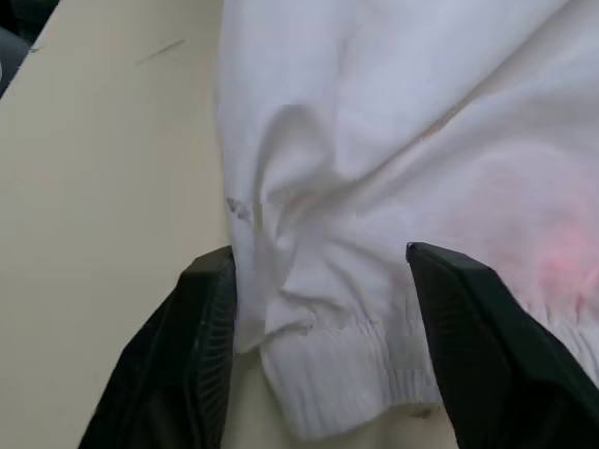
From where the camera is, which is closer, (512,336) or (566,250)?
(512,336)

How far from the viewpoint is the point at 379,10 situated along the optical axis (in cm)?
11.1

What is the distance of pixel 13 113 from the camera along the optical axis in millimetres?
127

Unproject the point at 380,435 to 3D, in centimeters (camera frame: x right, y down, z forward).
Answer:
(2.0, 5.3, 10.3)

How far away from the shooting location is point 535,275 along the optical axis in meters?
0.109

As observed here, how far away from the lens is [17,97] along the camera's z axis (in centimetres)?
12.9

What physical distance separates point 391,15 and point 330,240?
0.065 m

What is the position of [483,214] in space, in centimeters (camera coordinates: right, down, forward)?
(5.0, -0.3, 11.3)

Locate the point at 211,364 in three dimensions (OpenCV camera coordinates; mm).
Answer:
(-15, 24, 69)

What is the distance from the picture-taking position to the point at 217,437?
73 mm

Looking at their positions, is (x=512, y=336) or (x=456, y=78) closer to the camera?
(x=512, y=336)

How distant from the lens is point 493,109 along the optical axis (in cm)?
11.4

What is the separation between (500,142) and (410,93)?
30mm

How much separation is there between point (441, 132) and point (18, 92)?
134 millimetres

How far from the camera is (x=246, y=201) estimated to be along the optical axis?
0.328 ft

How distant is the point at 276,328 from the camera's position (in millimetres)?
100

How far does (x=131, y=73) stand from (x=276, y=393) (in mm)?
108

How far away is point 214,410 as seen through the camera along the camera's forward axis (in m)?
0.071

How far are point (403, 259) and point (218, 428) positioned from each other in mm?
61

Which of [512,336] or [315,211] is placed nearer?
[512,336]

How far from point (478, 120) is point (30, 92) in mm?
140
